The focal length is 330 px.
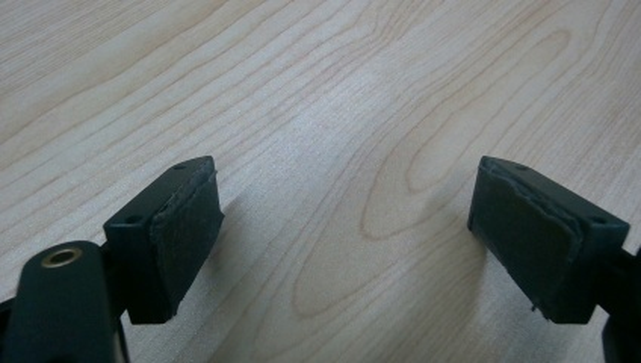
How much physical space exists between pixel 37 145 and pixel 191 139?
0.177 feet

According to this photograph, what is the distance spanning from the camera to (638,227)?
0.106 metres

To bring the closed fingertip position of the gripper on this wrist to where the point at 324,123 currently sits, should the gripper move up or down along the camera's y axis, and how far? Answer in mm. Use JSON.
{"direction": "up", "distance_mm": 23}

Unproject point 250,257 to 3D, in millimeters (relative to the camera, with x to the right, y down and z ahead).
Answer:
(-21, 23, 100)

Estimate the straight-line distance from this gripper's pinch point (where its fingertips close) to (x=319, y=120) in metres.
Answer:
0.028

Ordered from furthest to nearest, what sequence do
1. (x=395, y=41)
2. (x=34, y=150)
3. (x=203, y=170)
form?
(x=395, y=41) > (x=34, y=150) > (x=203, y=170)

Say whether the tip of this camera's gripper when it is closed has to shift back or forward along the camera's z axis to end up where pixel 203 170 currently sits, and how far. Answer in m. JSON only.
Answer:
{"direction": "back", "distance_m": 0.027}

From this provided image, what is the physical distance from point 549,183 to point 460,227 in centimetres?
3.3

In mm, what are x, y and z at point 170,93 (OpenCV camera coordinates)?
(-57, -34, 125)

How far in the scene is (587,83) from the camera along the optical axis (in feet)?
0.423

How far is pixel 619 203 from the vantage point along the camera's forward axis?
0.109 metres

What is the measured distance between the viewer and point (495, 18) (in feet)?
0.471

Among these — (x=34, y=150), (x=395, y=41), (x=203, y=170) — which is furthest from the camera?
(x=395, y=41)

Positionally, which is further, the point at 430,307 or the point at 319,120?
the point at 319,120

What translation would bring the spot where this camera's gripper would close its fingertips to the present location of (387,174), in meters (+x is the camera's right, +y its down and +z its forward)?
(0.013, -0.004, 0.000)

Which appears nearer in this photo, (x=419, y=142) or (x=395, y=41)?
(x=419, y=142)

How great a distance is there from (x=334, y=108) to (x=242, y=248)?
6.0 cm

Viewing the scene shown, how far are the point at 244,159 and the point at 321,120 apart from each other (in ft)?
0.103

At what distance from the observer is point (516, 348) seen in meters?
0.091

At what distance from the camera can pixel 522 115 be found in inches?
4.82

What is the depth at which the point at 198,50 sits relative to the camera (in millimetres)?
134

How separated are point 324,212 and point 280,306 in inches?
1.23

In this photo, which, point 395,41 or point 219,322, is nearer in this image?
point 219,322

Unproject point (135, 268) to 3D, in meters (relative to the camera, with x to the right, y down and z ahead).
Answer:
(-0.036, 0.017, 0.063)

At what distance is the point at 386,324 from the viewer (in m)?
0.093

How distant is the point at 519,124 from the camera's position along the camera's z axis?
121mm
